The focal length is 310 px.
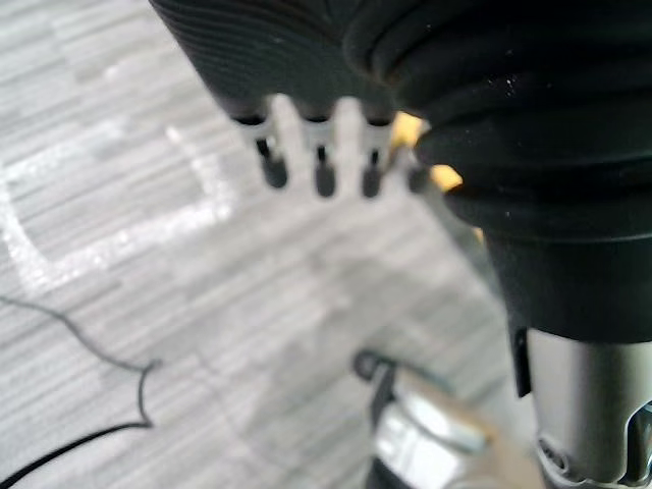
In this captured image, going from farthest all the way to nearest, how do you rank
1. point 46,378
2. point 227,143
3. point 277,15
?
point 227,143, point 46,378, point 277,15

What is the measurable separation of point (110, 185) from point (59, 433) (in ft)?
1.391

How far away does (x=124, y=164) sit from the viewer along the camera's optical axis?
1.998 ft

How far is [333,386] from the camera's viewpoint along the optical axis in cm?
49.1

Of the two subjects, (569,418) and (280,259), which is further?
(280,259)

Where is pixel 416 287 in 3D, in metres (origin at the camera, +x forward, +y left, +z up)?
(0.547, -0.145, -0.061)

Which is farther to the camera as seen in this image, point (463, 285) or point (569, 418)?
point (463, 285)

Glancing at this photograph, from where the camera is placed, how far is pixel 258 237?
0.570 m

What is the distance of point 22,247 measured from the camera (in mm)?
548

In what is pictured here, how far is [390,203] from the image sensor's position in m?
0.599

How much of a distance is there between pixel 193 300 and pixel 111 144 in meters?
0.379

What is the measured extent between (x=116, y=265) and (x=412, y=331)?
0.530 metres

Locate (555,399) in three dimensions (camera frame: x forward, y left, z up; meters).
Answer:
(0.077, -0.055, -0.037)

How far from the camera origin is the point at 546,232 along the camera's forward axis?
0.050 meters

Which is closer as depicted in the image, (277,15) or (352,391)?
(277,15)

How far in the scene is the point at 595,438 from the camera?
0.074 meters

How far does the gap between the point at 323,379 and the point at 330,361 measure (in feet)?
0.098

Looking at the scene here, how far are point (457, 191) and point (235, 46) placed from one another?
58mm

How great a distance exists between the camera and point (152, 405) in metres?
0.472

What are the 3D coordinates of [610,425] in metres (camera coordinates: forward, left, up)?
(0.070, -0.063, -0.039)

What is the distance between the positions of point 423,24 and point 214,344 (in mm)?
537

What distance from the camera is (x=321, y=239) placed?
0.571 metres

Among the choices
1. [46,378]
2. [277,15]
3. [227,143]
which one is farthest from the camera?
[227,143]
